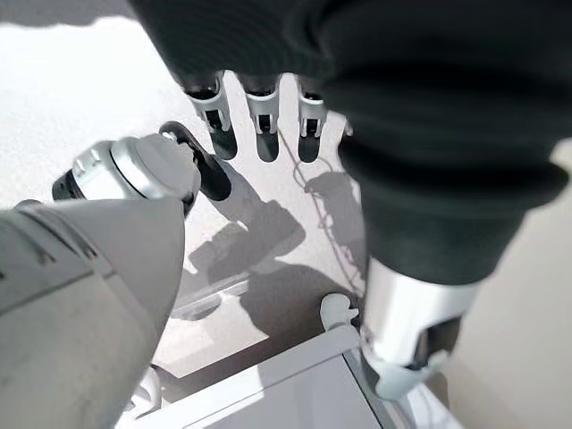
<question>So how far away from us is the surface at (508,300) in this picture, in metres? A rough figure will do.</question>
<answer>0.45</answer>
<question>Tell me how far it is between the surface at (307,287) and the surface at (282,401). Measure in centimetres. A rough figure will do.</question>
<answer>29</answer>
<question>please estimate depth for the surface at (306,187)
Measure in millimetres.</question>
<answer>693</answer>
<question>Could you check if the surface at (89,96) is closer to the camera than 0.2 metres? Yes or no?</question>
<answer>no</answer>
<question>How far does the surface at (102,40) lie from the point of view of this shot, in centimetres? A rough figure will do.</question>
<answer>52</answer>
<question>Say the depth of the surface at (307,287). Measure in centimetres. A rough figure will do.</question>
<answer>78</answer>
